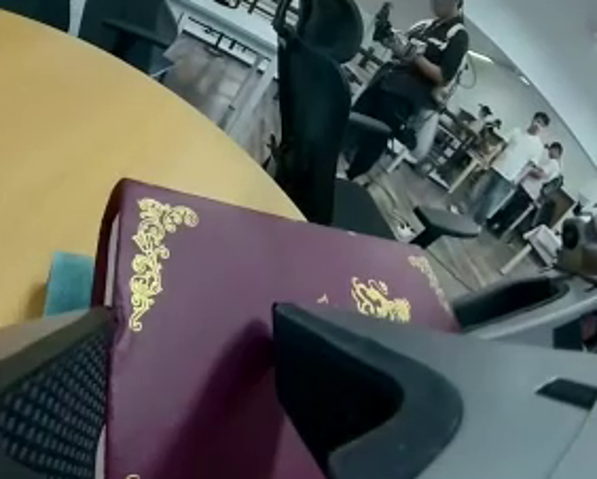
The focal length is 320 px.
Q1. Can you tell how far the cover at pixel (x=210, y=441) is from the camera?
a: 48 millimetres
b: 91 millimetres
A1. b

Q2. Which is closer to the camera if you compare pixel (x=405, y=198) and pixel (x=53, y=7)?
a: pixel (x=405, y=198)
b: pixel (x=53, y=7)
A2. b

Q3. Which one is more in the foreground, pixel (x=58, y=265) or pixel (x=242, y=333)?
a: pixel (x=58, y=265)
b: pixel (x=242, y=333)
A3. b

